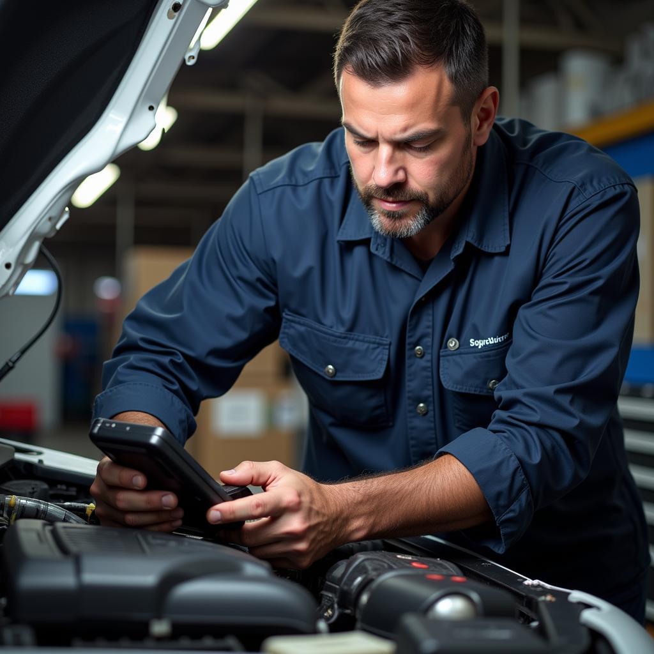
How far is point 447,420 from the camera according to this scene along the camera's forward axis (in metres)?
1.34

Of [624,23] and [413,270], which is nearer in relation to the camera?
[413,270]

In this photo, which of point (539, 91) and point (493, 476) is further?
point (539, 91)

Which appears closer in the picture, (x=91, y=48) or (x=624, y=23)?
(x=91, y=48)

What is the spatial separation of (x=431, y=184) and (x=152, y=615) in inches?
29.4

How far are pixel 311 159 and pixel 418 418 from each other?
0.52 m

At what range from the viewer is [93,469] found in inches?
55.4

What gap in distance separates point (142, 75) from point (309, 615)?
0.77 metres

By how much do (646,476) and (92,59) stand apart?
2.56 meters

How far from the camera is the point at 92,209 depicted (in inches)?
494

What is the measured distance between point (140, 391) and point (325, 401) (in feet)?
1.09

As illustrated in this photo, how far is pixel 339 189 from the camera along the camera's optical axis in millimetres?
1452

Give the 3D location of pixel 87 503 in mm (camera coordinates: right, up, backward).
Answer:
(-361, -267, -1263)

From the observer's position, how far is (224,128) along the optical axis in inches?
322

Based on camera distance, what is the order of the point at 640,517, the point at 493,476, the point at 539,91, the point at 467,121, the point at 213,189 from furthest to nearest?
the point at 213,189 → the point at 539,91 → the point at 640,517 → the point at 467,121 → the point at 493,476

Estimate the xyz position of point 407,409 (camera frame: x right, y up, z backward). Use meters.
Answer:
(0.13, -0.13, -1.35)

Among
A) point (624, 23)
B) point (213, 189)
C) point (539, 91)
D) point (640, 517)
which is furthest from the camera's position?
point (213, 189)

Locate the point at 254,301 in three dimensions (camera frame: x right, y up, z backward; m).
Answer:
(-0.12, 0.04, -1.42)

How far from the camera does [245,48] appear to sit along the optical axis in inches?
233

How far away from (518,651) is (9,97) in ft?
2.94

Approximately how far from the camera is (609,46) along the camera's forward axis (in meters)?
4.78

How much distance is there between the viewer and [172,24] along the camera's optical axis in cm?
112

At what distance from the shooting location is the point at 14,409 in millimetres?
9133
